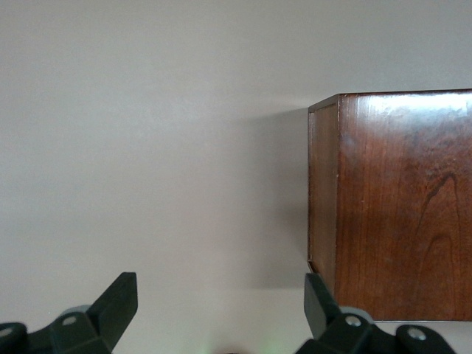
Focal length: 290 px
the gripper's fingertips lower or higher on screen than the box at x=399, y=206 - lower
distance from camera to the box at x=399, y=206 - 40.5 centimeters
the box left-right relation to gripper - right
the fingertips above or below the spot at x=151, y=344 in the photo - above
